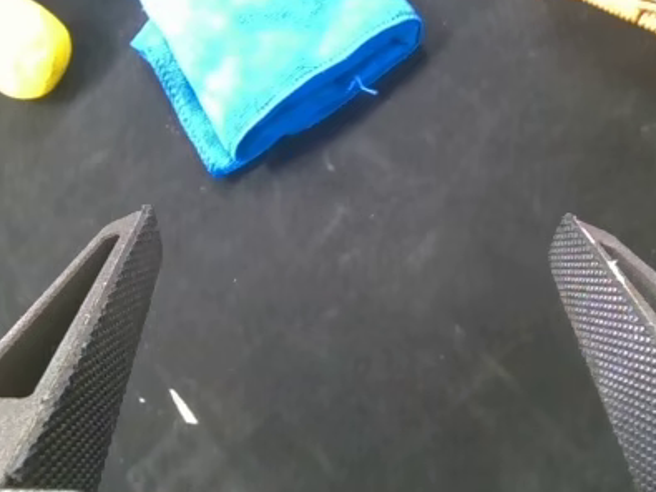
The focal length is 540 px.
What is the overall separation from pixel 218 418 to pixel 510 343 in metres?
0.133

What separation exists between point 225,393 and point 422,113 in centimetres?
16.1

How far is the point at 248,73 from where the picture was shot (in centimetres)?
26.0

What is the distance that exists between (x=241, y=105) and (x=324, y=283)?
0.093 metres

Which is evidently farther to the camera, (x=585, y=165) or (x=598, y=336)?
(x=585, y=165)

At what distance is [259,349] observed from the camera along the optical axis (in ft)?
0.818

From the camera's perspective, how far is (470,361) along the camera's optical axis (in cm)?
21.7

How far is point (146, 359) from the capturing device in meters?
0.269

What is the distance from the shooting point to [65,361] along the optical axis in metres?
0.083

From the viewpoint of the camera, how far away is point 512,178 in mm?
235

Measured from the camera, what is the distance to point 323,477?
0.221m

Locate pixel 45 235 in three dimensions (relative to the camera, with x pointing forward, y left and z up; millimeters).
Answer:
(322, 171, 7)

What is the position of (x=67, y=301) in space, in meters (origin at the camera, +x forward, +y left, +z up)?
(0.095, 0.047, -0.010)

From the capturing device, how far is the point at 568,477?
192mm

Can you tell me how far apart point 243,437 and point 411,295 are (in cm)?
9.8

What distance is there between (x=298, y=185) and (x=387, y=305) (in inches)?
3.07

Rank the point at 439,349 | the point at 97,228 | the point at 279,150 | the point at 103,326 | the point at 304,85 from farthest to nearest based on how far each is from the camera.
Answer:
the point at 97,228 > the point at 279,150 > the point at 304,85 > the point at 439,349 > the point at 103,326

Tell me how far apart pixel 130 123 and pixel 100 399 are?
10.61 inches

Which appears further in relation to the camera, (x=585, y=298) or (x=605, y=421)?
(x=605, y=421)

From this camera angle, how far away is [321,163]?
271 millimetres

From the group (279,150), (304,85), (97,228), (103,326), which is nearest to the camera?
(103,326)

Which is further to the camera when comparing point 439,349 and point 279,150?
point 279,150

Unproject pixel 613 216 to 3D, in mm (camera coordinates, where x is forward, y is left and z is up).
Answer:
(216, -113, 12)
